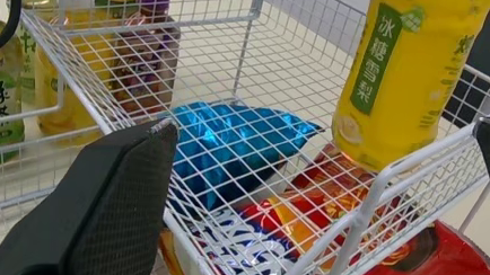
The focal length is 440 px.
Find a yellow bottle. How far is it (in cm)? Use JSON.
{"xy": [432, 1], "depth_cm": 20.5}
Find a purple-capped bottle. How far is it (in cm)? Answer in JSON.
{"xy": [147, 50], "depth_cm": 39.8}
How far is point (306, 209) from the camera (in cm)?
27.9
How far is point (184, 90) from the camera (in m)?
0.524
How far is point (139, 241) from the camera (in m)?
0.078
